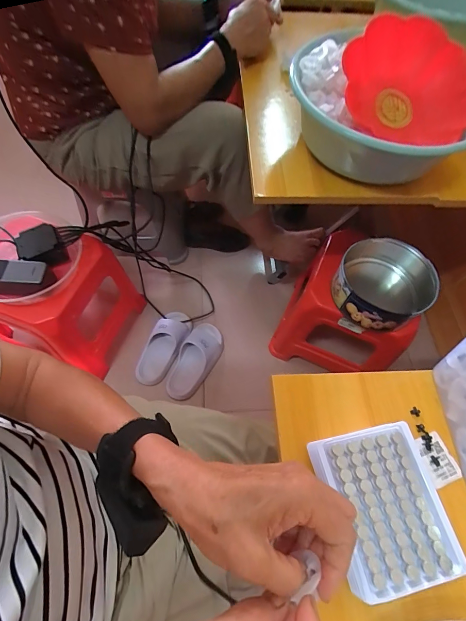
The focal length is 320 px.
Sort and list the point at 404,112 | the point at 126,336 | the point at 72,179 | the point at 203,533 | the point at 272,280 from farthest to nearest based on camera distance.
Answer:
the point at 272,280 > the point at 126,336 > the point at 72,179 > the point at 404,112 > the point at 203,533

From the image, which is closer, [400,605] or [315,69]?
[400,605]

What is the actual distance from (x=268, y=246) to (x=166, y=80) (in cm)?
48.3

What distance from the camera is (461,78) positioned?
0.524 metres

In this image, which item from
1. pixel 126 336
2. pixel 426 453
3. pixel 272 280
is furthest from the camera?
pixel 272 280

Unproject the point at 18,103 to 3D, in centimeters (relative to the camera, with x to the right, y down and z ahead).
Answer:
(-36.2, -34.7, 57.0)

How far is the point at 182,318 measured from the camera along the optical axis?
922 mm

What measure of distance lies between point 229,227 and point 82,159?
53.0 cm

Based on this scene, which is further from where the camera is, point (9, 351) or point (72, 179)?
point (72, 179)

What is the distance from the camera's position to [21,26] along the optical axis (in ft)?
1.588

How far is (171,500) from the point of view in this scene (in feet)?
0.623

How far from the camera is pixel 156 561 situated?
1.110 ft

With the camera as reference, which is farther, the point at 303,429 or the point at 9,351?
the point at 303,429

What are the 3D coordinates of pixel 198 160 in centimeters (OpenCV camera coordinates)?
(-7.3, -31.2, 70.7)

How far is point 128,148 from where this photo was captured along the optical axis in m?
0.608

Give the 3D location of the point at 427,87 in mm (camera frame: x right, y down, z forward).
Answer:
(303, -345, 535)

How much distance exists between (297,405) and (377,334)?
42.9cm

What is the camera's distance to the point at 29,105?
570mm

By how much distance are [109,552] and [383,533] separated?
26.3 cm

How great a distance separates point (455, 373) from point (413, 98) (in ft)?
1.488

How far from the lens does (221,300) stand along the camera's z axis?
114.8cm

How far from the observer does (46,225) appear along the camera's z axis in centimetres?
67.0

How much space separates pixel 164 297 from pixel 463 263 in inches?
34.55
